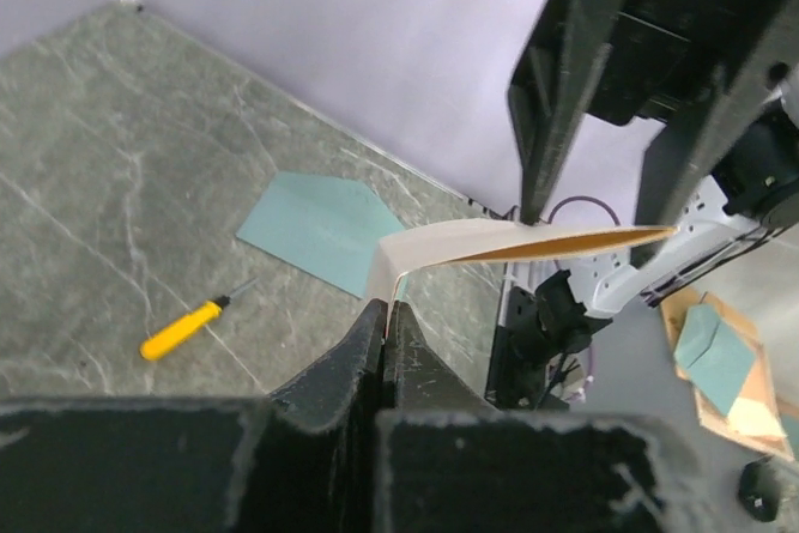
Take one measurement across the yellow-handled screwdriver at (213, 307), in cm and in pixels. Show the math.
True size ≈ 14.8 cm
Edges: (142, 357), (255, 278)
Apparent size = √((255 − 142)² + (357 − 278)²) = 138 px
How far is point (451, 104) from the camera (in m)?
0.818
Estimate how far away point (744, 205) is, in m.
0.458
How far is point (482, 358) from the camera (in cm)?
68.7
